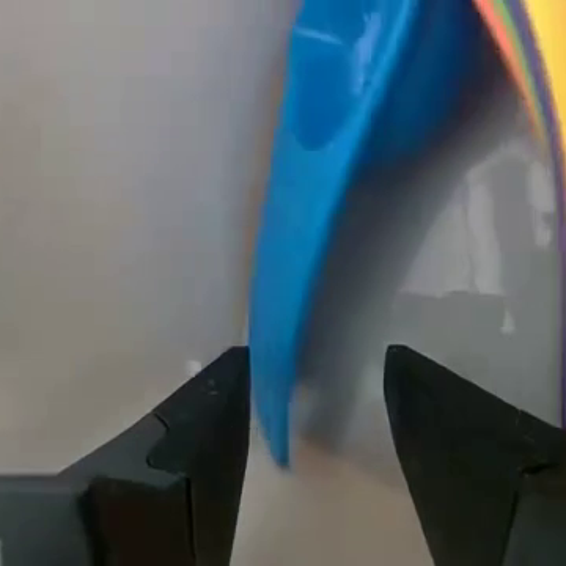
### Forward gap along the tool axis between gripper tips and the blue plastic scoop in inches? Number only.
0.5

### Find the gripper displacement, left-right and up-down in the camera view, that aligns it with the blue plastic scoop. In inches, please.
right 0.2 and up 2.2

